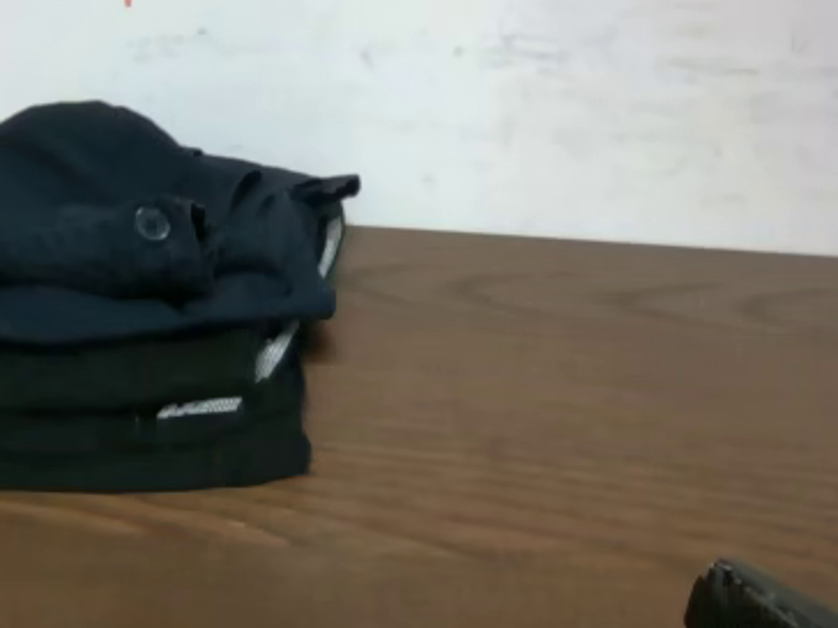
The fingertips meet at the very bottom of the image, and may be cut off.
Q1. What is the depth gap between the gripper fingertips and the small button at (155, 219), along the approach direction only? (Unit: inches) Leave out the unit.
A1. 11.2

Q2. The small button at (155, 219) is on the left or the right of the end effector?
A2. left

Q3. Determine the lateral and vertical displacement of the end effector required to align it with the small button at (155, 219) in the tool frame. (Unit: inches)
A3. left by 3.6 and down by 1.4

